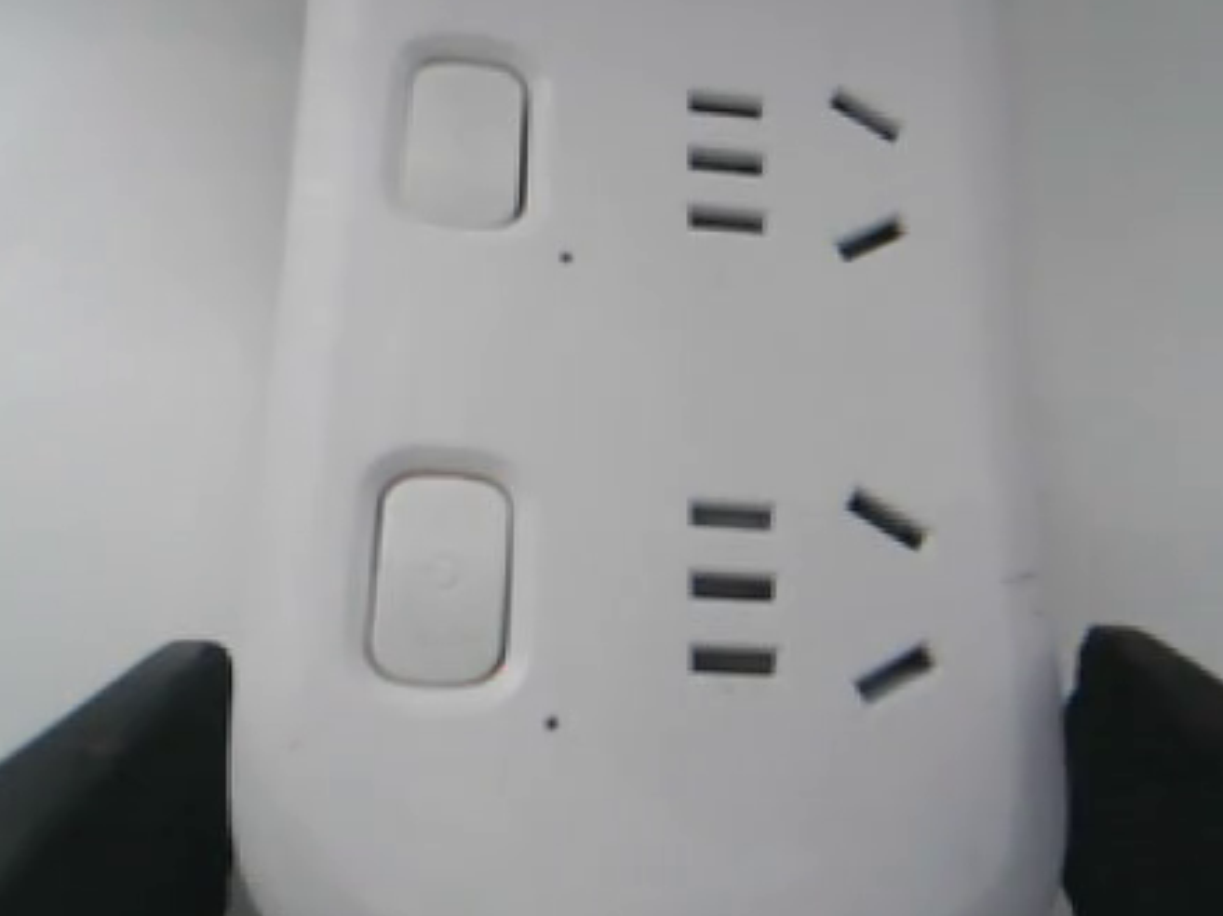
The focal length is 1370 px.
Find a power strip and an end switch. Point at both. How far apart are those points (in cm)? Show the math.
Power strip: at (643, 766), depth ≈ 11.3 cm
End switch: at (439, 576), depth ≈ 11.6 cm
Gap across the image ≈ 2.3 cm
Depth gap = 11.6 - 11.3 = 0.3 cm
Total distance = √(gap across the image² + depth gap²) = √(2.3² + 0.3²) = 2.3 cm
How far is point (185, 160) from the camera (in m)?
0.154
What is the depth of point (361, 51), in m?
0.132
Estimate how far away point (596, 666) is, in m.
0.115
